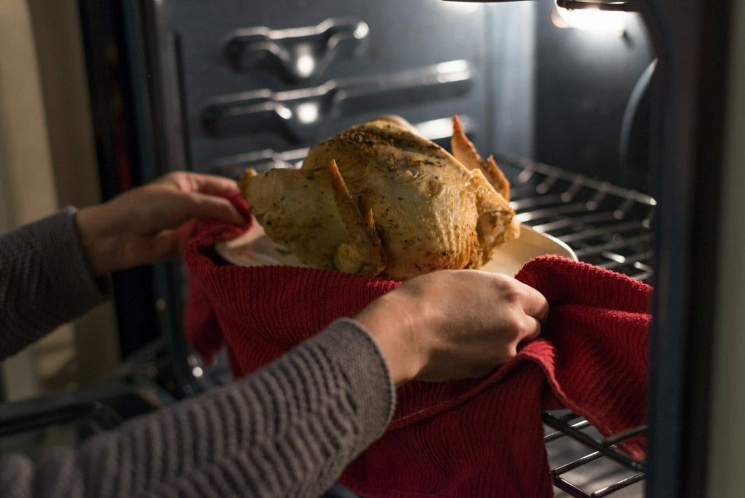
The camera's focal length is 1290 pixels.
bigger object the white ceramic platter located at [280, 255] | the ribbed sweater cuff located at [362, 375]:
The white ceramic platter
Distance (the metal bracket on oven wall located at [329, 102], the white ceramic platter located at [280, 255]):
11.0 inches
